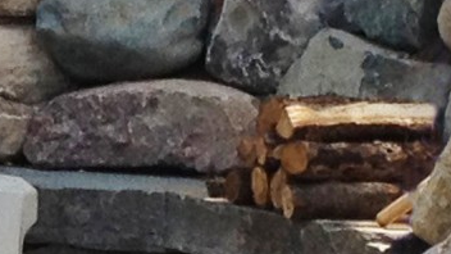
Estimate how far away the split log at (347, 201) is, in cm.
658.2
